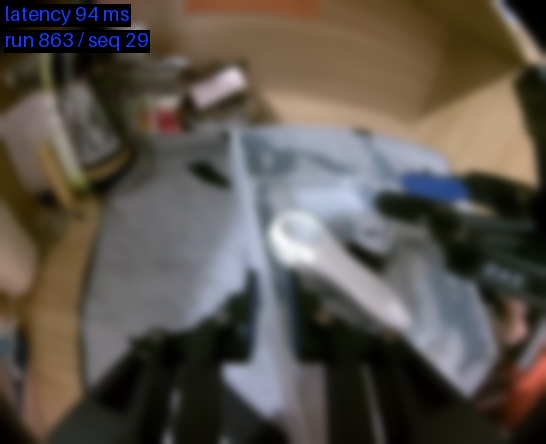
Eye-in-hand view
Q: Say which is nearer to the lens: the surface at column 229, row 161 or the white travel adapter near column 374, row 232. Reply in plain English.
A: That's the white travel adapter near column 374, row 232.
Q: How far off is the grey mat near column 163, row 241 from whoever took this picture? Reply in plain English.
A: About 7.1 in.
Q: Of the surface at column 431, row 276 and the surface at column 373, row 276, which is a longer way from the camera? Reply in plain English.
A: The farther one is the surface at column 431, row 276.
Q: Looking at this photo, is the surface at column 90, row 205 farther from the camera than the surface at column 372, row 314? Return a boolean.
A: true
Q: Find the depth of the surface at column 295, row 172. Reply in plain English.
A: Maybe 8.9 in.
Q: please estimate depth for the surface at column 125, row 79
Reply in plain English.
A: Roughly 6.1 in.
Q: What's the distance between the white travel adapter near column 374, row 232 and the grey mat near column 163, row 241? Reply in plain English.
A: Looks like 7.8 in.
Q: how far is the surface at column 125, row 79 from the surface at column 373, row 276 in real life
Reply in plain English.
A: Close to 12.5 in.
